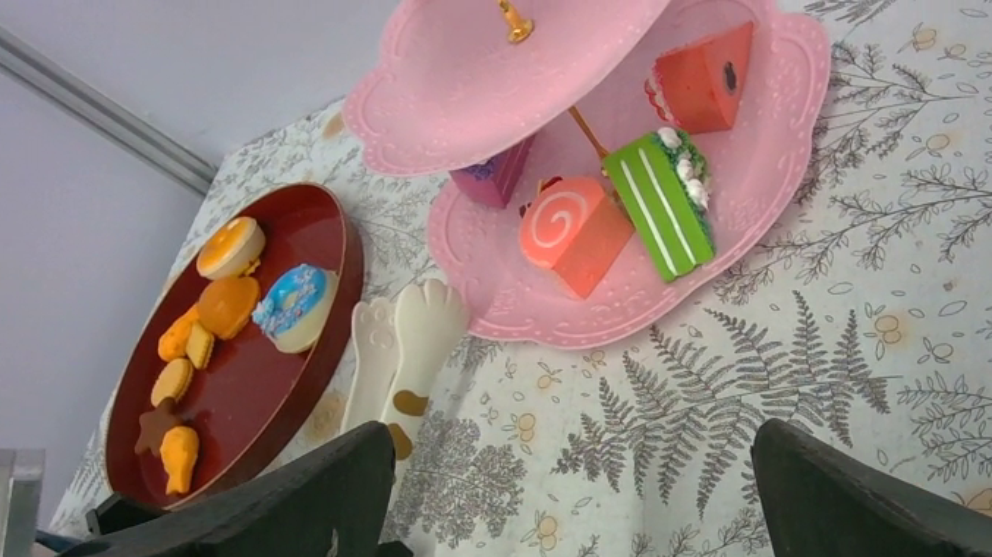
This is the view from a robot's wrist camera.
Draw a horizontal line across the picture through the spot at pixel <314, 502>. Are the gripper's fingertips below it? No.
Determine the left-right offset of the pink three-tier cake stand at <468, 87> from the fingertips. For the pink three-tier cake stand at <468, 87>: 5.3 cm to the left.
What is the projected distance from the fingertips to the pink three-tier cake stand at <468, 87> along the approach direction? About 22.4 cm, forward only.
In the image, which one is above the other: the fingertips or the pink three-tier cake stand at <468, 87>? In the image, the pink three-tier cake stand at <468, 87> is above the fingertips.
